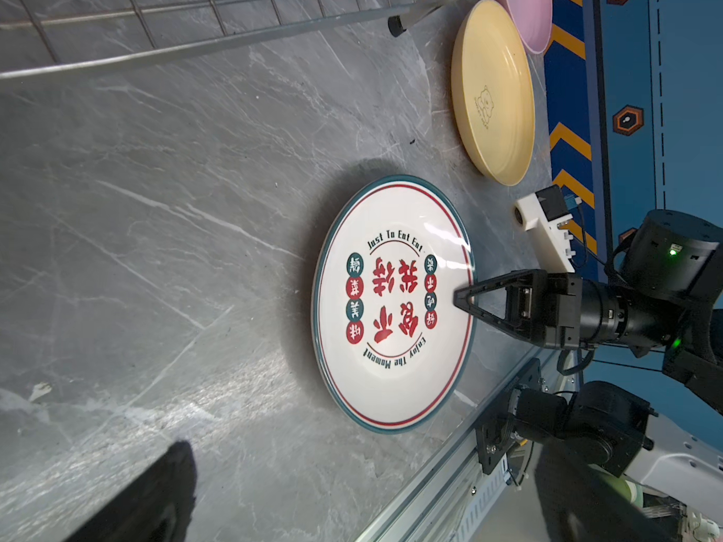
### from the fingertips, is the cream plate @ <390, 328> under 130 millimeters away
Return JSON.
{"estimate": false}

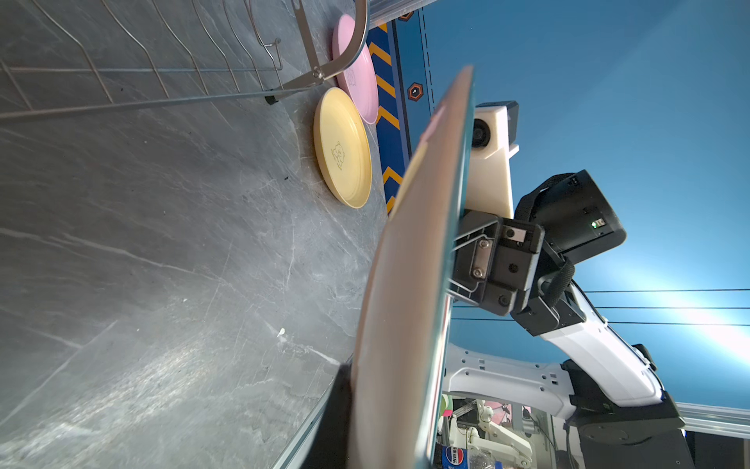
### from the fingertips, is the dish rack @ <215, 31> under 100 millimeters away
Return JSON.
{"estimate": false}

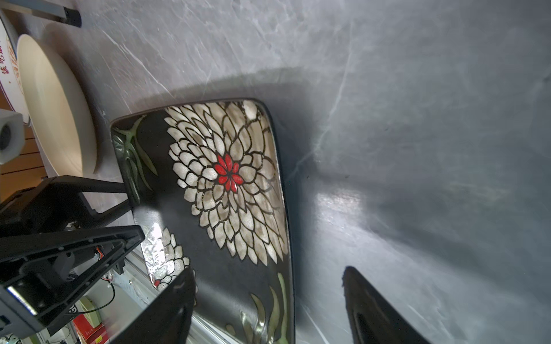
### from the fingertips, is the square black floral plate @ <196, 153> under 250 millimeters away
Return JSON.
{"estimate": true}

